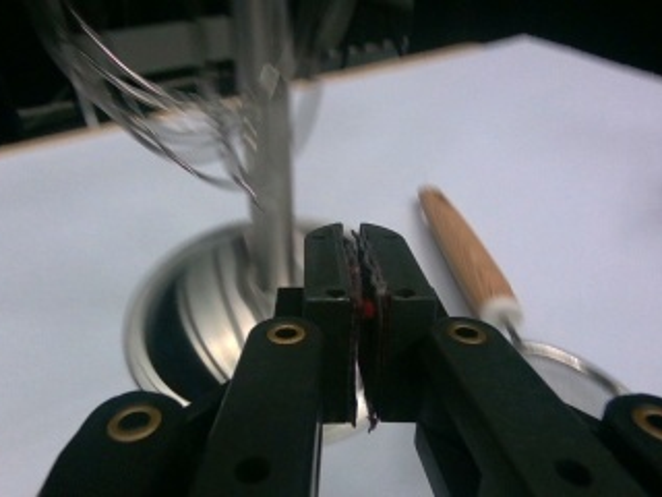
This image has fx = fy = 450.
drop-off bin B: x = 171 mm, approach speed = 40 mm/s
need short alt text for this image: Black robot gripper over a white table with a metal stand and a wooden-handled utensil.
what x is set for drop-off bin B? 171 mm
How far from the camera would you say pixel (x=187, y=384) is? 18.7 cm
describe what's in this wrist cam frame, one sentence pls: A black gripper with its jaws closed or nearly closed is in front of a white surface holding a round shiny metal base with an upright post, some blurry wire loops near the post, and a wooden-handled tool with a round metal rim.
please estimate depth for pixel (x=228, y=348) 20.1 cm
Who's closer to the camera, pixel (x=485, y=286) or pixel (x=549, y=224)? pixel (x=485, y=286)
Distance of the wooden handle at (x=464, y=249) from the lens? 23.8 cm
